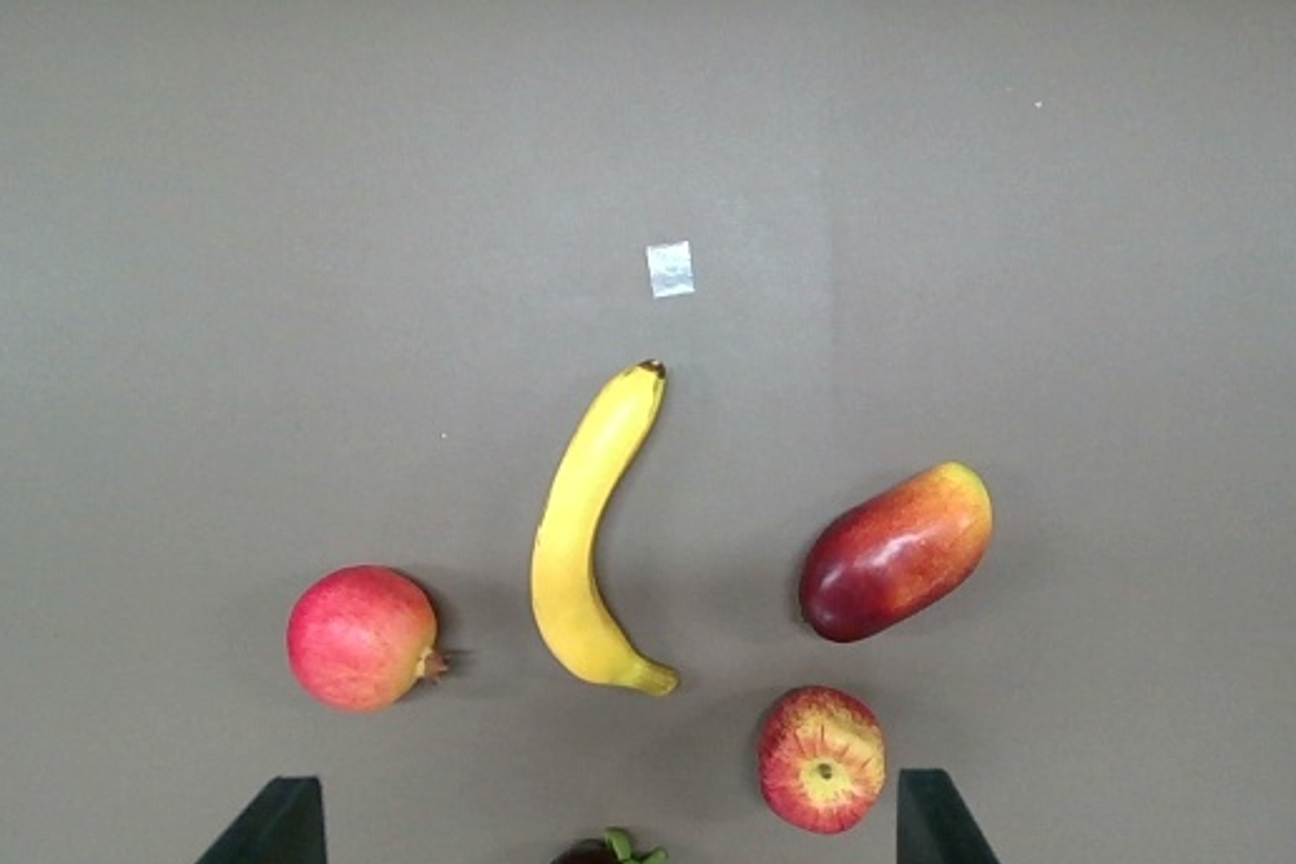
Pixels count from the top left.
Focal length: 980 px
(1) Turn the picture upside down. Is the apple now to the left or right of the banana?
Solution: Left
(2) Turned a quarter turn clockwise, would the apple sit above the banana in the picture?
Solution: No
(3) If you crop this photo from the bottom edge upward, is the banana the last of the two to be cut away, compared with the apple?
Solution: Yes
